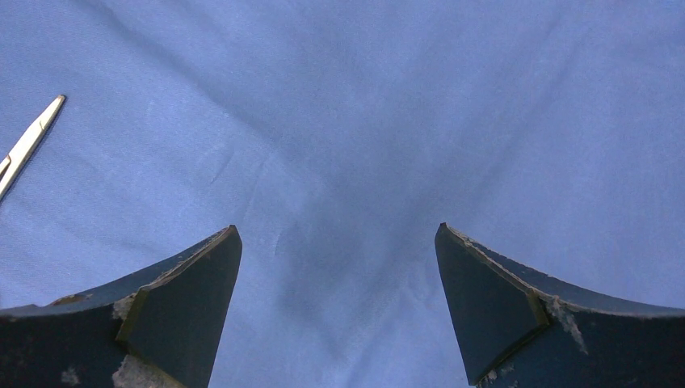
How far are the pincers' tips from the slim steel tweezer-like instrument at <18, 157> in millimeters? A rough figure will do. Answer: Looks like 183 millimetres.
